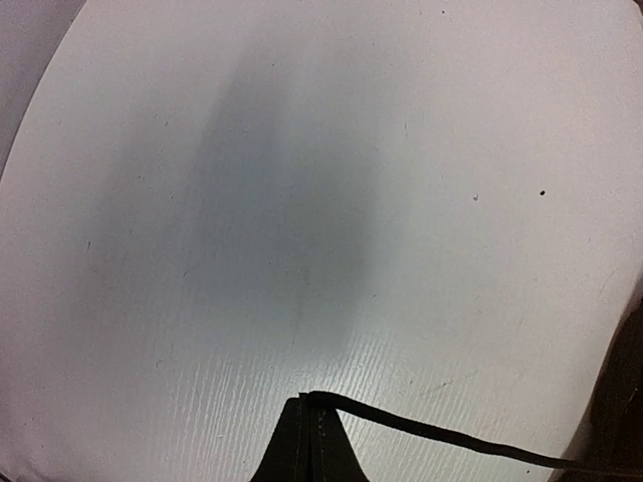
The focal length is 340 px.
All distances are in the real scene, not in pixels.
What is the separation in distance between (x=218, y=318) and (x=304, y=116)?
130 mm

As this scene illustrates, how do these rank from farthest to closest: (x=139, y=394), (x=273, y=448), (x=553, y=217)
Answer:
(x=553, y=217), (x=139, y=394), (x=273, y=448)

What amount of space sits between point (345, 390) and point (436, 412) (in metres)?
0.062

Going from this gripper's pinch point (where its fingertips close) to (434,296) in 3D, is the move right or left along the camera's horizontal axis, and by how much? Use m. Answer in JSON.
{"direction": "right", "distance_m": 0.072}

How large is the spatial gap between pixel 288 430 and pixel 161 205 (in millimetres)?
161

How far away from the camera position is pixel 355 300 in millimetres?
191

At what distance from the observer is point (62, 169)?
0.192 metres

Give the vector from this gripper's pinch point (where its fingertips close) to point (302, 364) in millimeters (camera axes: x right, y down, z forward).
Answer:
(-6, 22, 93)

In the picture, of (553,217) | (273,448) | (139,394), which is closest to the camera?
(273,448)

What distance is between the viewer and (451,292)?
19.3 centimetres

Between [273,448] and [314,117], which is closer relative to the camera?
[273,448]

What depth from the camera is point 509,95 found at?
20.9cm

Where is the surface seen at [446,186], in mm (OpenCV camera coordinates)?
(83, -30, 200)

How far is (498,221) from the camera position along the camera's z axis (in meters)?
0.199

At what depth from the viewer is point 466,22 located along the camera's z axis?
0.215 m

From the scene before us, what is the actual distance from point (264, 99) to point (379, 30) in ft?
0.322

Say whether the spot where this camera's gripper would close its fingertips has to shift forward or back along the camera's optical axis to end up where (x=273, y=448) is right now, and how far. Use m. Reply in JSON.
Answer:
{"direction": "back", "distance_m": 0.028}

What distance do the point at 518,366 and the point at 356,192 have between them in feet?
0.525

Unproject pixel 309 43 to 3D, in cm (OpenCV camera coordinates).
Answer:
(-0.2, -12.9, 20.7)

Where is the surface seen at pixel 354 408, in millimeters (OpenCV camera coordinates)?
(24, 103, 185)

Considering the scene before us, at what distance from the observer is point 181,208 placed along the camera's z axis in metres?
0.192

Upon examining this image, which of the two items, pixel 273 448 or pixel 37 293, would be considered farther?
pixel 37 293

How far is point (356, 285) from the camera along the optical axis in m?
0.192

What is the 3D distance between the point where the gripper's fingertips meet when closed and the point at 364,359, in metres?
0.101

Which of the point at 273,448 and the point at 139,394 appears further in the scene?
the point at 139,394

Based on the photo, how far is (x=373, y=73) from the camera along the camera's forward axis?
0.675ft

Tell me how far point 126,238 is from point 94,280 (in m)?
0.036
